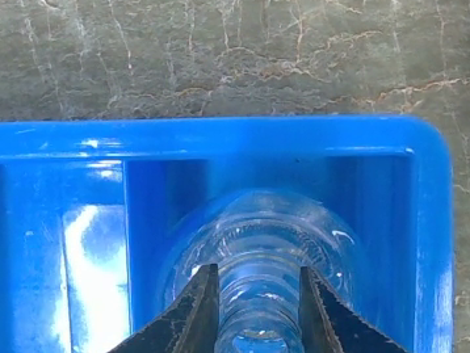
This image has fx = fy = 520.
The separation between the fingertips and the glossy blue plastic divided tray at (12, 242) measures 12.6 cm.
